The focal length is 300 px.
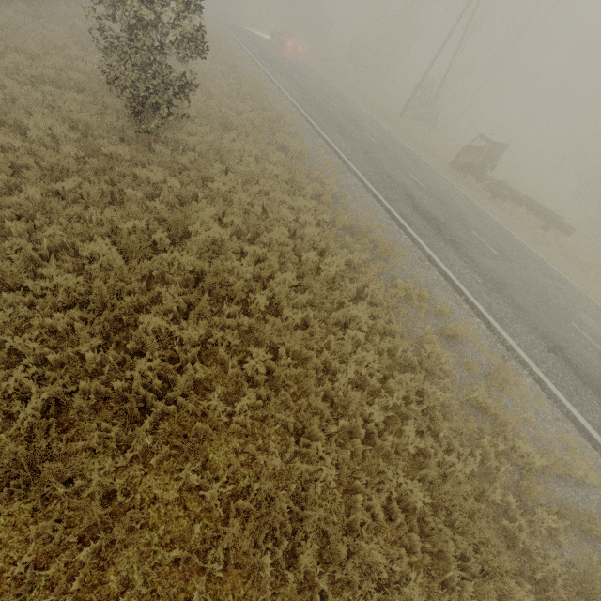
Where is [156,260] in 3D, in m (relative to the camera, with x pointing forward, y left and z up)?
(6.78, 3.25, 0.90)

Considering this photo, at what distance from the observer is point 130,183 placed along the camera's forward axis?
8211mm

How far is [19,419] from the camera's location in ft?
13.1

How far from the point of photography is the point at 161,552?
11.6 feet

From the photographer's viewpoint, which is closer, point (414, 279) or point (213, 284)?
point (213, 284)

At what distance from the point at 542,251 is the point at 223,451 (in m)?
17.1

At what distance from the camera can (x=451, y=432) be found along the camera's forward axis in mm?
5652

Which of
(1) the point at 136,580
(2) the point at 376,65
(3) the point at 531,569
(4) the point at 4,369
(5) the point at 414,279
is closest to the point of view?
(1) the point at 136,580

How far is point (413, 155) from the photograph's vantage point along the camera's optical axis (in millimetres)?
18812

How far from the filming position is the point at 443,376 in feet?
23.2

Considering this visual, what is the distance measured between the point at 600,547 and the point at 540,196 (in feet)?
74.9

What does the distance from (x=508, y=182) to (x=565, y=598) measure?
24038 millimetres

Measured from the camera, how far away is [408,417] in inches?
244

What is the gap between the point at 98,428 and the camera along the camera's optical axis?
4242 mm

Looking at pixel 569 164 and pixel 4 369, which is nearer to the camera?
pixel 4 369

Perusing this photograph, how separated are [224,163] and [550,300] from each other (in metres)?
12.8

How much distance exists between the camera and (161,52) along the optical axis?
8.52m

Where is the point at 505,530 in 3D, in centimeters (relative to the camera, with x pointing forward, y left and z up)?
(522, -357, -399)

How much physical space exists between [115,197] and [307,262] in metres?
5.34

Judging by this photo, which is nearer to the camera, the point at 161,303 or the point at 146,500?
the point at 146,500

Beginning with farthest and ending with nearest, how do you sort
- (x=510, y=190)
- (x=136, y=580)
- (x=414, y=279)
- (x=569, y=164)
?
(x=569, y=164) → (x=510, y=190) → (x=414, y=279) → (x=136, y=580)
